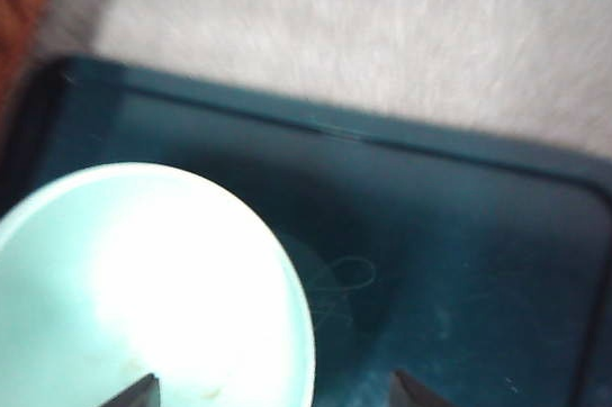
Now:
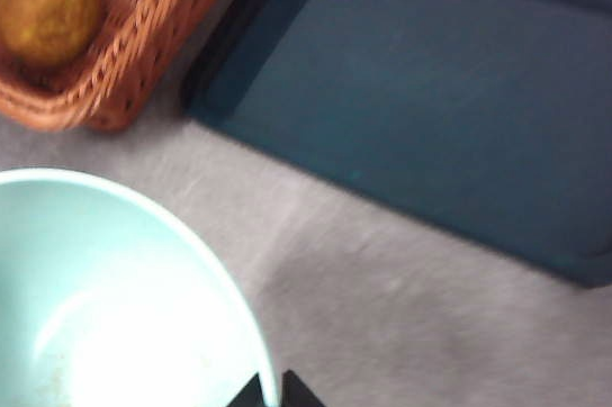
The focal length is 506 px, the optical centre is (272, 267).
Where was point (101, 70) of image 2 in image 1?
out of view
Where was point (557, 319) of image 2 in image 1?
out of view
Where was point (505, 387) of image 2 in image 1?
out of view
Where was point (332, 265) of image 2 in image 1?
out of view
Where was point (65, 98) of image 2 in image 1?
out of view
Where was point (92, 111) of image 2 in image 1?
out of view
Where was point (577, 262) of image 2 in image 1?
out of view
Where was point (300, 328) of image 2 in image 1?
out of view
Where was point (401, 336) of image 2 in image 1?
out of view
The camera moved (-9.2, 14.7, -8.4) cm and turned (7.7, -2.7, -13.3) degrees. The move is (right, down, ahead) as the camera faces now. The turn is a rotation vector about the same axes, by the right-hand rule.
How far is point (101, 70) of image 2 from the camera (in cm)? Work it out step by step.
Match in image 1: out of view, so can't triangulate
Estimated depth ≈ 26.3 cm
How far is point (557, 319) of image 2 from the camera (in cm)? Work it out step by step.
Match in image 1: out of view, so can't triangulate
Estimated depth ≈ 23.8 cm
